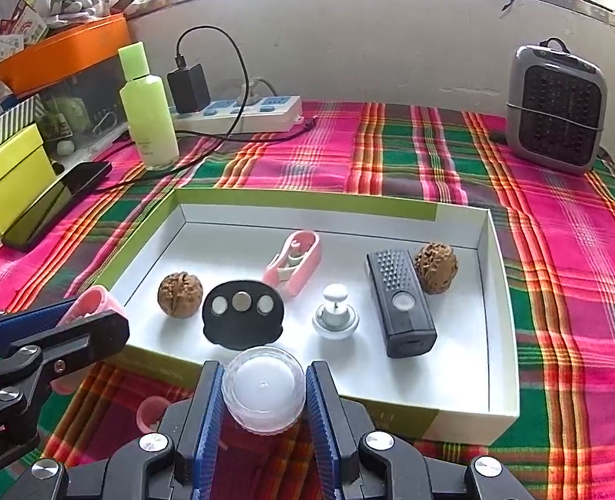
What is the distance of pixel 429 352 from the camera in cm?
18.7

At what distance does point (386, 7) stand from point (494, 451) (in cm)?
58.1

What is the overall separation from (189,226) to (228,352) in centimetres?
13.6

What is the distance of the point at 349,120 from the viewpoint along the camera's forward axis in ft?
1.484

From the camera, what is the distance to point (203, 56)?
1.898 ft

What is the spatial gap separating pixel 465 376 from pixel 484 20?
0.542 metres

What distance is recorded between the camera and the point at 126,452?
65mm

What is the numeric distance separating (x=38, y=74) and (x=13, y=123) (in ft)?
0.390

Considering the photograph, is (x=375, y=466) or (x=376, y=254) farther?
(x=376, y=254)

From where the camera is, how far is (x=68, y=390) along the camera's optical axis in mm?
122

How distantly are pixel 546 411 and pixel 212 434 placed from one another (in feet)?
0.568

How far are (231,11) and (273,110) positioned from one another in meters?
0.268

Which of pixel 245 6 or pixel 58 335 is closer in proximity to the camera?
pixel 58 335

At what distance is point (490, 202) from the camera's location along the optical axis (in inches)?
11.49

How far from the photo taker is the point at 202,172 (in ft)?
1.217

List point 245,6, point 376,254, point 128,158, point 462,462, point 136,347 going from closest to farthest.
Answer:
point 462,462, point 136,347, point 376,254, point 128,158, point 245,6

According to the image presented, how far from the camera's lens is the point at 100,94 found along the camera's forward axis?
20.78 inches

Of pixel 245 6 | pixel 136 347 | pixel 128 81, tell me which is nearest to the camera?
pixel 136 347

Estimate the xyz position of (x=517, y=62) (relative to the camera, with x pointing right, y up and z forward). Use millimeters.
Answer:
(228, 200, 301)

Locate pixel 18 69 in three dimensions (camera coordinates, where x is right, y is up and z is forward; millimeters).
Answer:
(-468, 326, 412)

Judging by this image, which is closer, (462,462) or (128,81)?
(462,462)

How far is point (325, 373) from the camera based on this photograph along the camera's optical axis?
0.109m

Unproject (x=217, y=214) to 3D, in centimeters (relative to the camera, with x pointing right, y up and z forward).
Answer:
(-7.1, 2.9, 28.5)
